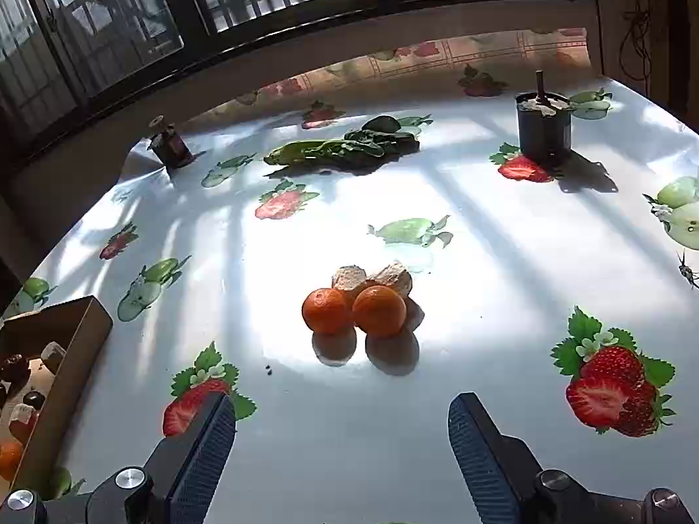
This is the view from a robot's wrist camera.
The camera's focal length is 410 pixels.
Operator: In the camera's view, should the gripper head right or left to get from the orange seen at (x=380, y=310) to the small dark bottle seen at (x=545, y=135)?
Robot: right
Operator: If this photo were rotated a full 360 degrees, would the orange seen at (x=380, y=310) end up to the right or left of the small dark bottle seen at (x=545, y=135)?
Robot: left
